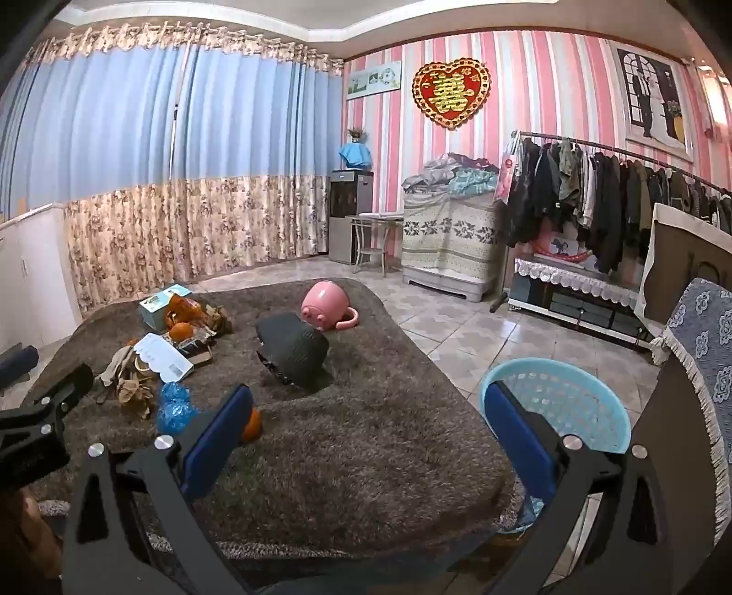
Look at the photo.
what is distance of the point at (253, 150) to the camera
2.290 meters, roughly.
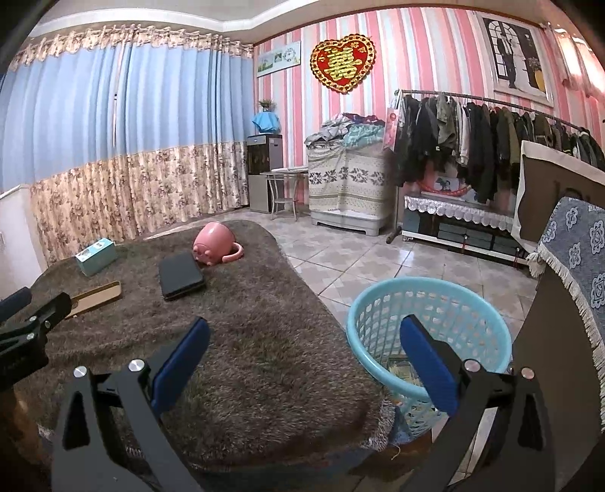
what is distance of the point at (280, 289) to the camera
0.367 meters, roughly.
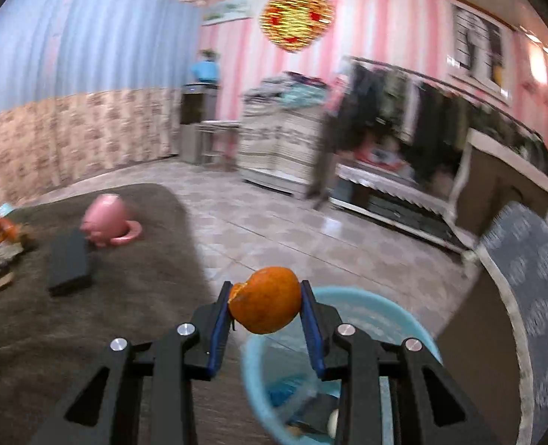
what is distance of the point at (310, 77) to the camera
1.866 meters, roughly.
